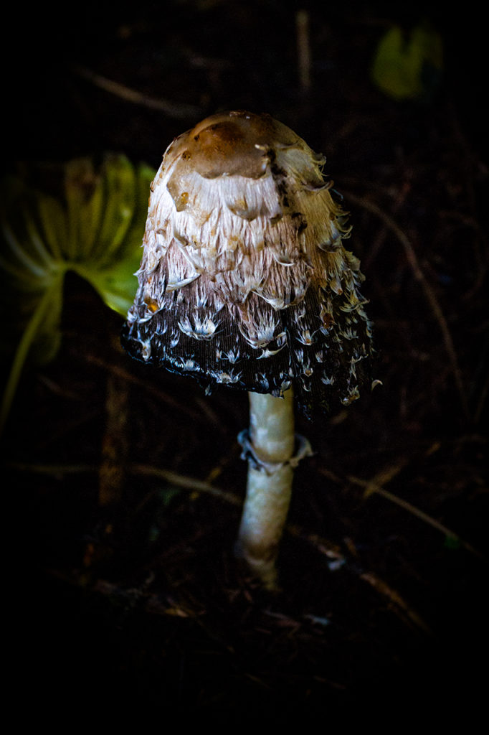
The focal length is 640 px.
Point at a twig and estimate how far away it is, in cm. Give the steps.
Pixel: (426, 289)
Endpoints: (348, 192), (467, 418)
Size in pixels = √((467 - 348)² + (418 - 192)²) = 255 px
Actual size ≈ 8.5 cm
Distance from the camera = focal length · actual size / size in pixels = 640 · 8.5 / 255 = 21.3 cm
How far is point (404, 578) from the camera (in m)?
0.187
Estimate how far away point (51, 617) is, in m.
0.171
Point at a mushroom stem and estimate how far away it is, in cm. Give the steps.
Pixel: (267, 483)
Endpoints: (262, 583), (274, 398)
Size in pixels = √((274 - 262)² + (583 - 398)²) = 185 px
Actual size ≈ 4.9 cm
Distance from the camera = focal length · actual size / size in pixels = 640 · 4.9 / 185 = 17.0 cm
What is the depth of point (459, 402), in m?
0.220
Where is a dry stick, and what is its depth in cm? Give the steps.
Pixel: (234, 500)
Endpoints: (13, 464), (425, 625)
Size in pixels = √((425 - 13)² + (625 - 464)²) = 442 px
Actual size ≈ 13.5 cm
Distance from the camera = focal length · actual size / size in pixels = 640 · 13.5 / 442 = 19.5 cm
